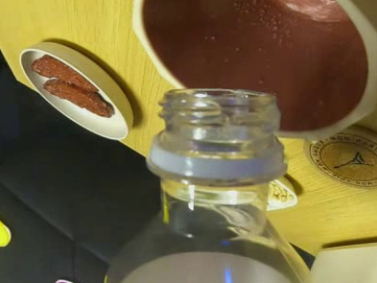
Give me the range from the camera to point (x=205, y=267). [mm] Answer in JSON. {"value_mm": 76}
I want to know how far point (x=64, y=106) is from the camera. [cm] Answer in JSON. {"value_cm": 50.2}
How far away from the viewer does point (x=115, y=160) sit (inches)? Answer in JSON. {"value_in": 27.7}
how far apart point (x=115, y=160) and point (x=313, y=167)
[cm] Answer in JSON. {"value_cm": 48.9}
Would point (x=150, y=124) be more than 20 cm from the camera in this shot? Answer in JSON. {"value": true}
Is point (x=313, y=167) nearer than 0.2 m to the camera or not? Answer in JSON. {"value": false}
